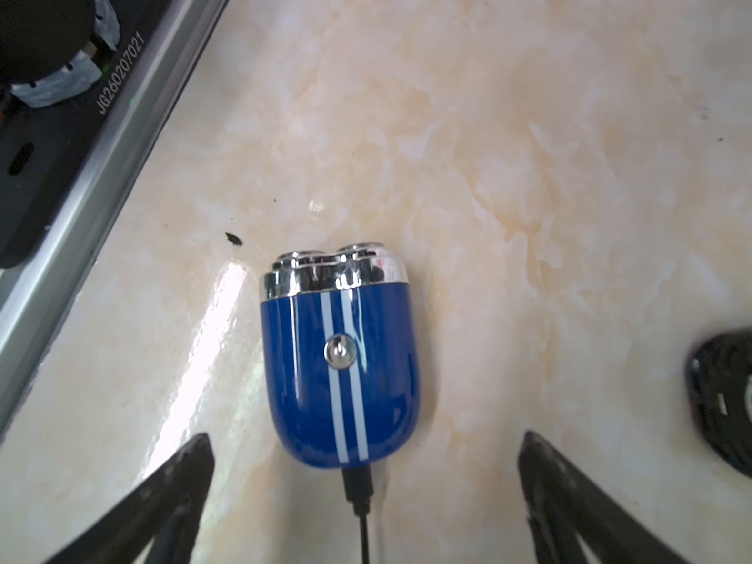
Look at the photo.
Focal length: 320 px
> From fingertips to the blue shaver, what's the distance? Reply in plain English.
The blue shaver is 0.9 inches away.
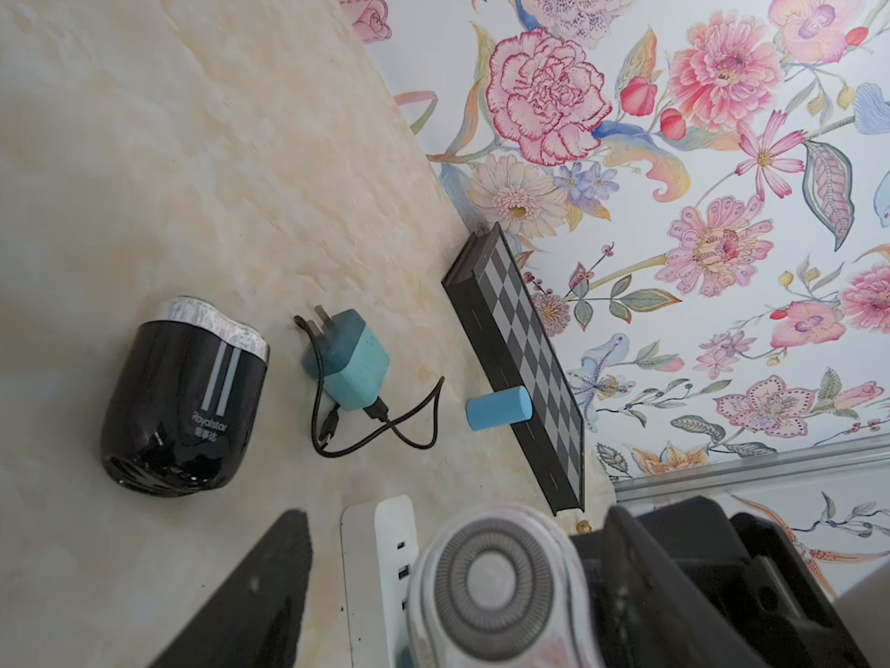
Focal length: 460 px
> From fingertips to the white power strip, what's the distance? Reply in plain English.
The white power strip is 7.5 inches away.
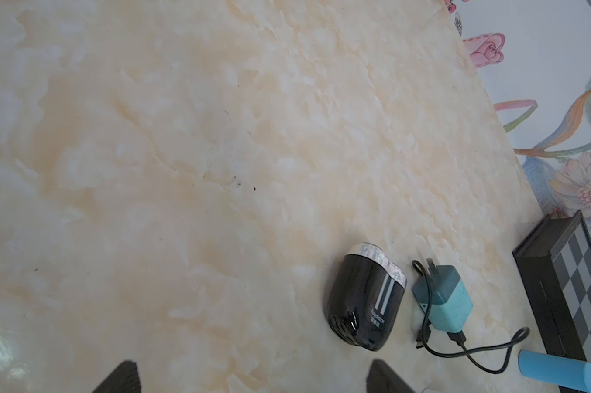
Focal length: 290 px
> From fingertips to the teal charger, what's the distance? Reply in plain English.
The teal charger is 9.8 inches away.
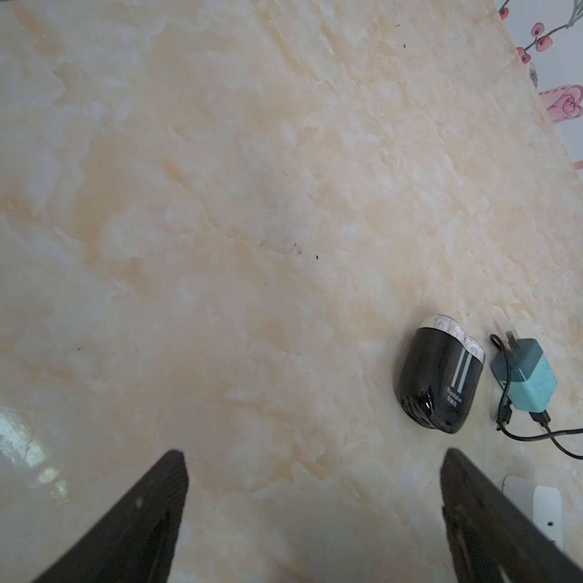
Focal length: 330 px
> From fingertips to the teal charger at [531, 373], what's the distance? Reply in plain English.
The teal charger at [531, 373] is 9.8 inches away.
